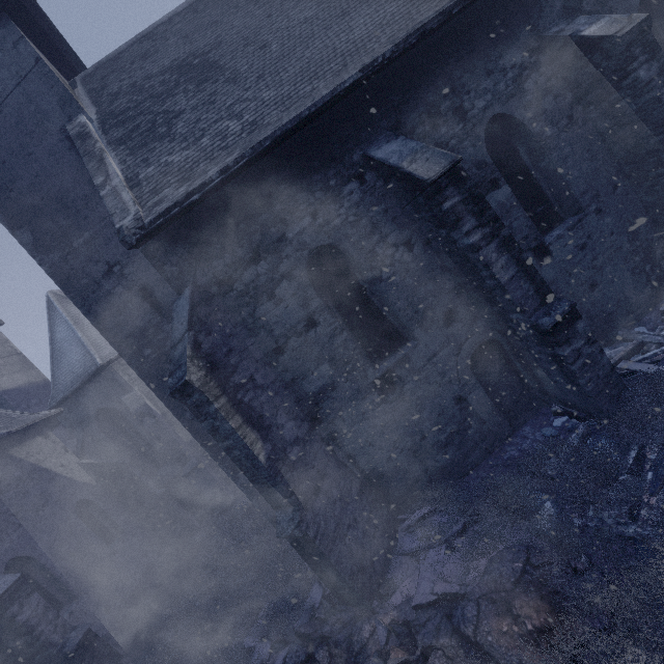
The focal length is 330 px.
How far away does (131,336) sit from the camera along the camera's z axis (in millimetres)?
7926

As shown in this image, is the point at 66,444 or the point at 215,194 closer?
the point at 215,194

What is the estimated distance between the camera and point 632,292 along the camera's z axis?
279 inches

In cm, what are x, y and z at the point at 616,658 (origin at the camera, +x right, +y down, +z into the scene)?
(276, 316, 321)

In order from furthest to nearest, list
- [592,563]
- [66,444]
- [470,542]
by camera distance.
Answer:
[66,444] → [470,542] → [592,563]

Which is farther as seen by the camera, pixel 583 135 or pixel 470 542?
pixel 583 135

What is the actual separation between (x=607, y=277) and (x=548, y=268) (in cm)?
141

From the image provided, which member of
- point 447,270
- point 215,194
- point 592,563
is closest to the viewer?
point 592,563

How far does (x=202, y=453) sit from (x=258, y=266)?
36.8 ft

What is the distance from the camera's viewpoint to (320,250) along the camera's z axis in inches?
252

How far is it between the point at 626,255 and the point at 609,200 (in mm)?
1209

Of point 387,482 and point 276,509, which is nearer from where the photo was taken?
point 276,509

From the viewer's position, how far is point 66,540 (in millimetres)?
10328

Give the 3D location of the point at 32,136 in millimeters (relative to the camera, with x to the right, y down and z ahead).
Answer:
(-6755, -4413, 7492)

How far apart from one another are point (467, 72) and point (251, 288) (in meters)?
5.80

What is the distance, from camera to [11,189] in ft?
24.5

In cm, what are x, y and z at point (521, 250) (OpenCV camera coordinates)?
(304, -131, 533)

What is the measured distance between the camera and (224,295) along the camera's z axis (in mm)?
5871

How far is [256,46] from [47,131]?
5.11 m

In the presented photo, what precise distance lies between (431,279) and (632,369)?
3.89 meters

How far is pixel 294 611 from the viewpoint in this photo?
6375 mm

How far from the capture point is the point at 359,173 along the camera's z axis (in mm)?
6113

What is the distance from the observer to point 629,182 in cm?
692
